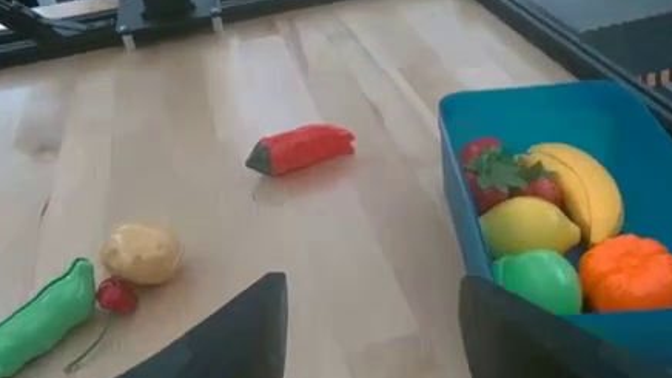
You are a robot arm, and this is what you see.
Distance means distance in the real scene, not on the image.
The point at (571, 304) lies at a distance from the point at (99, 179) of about 36.7 cm.
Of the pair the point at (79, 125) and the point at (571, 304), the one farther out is the point at (79, 125).
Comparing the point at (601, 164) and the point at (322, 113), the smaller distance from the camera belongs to the point at (601, 164).
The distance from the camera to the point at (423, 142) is 41.9 cm.
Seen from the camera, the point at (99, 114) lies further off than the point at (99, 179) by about 8.0 cm.
